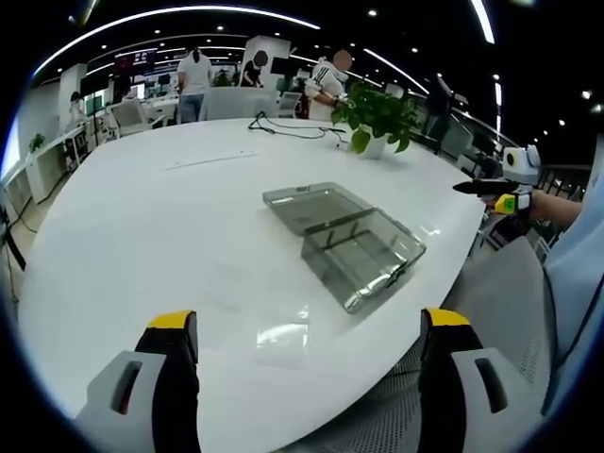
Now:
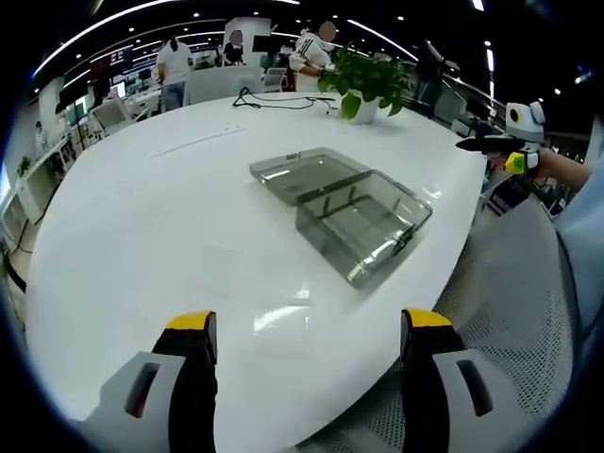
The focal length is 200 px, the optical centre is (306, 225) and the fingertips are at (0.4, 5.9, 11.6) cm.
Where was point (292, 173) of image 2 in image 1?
[300, 203]
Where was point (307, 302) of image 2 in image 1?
[306, 322]
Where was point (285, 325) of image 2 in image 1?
[285, 340]
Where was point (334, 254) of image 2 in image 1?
[333, 282]
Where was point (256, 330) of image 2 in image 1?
[258, 342]
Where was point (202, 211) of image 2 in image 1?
[215, 230]
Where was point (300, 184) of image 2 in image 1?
[308, 217]
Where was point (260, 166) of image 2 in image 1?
[272, 195]
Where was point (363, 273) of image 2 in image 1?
[358, 301]
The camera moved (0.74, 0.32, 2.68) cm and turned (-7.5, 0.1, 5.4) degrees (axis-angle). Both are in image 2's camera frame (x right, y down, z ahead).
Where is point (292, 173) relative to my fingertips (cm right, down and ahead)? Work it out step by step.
Same point in image 1: (300, 203)
Lens distortion: small
With the camera's turn undone = (300, 203) rotated by (7.5, -0.1, -5.4) degrees = (296, 177)
Shift in x = 296 - 292 = 4 px, too small to triangulate
Depth ~ 29.6 cm
Right of the camera ~ -2.3 cm
Down from the camera ~ -8.0 cm
Offset = (right, down, depth) - fingertips = (-2.3, -8.0, 29.6) - (0.4, 5.9, 11.6) = (-2.7, -13.9, 18.0) cm
Would the fingertips close on that exact spot? no
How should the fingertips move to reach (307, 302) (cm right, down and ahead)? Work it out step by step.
Same point in image 1: (306, 322)
Lens distortion: too large to triangulate
Depth ~ 18.3 cm
Right of the camera ~ 0.0 cm
Down from the camera ~ 7.5 cm
Offset = (right, down, depth) - fingertips = (0.0, 7.5, 18.3) - (0.4, 5.9, 11.6) = (-0.4, 1.6, 6.7) cm
Would the fingertips close on that exact spot? no
